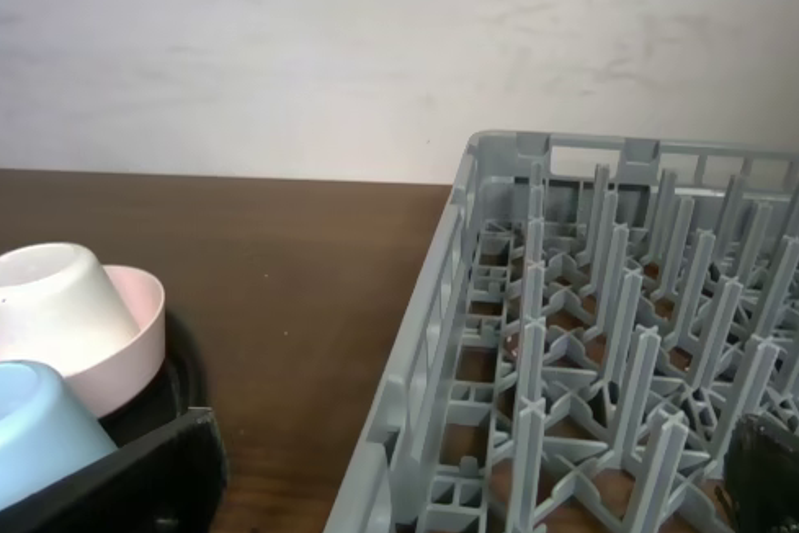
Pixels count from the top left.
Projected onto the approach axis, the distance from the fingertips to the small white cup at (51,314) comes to 16 cm.
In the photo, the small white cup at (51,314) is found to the left of the gripper.
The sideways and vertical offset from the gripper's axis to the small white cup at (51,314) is 22 cm to the left and 8 cm down.
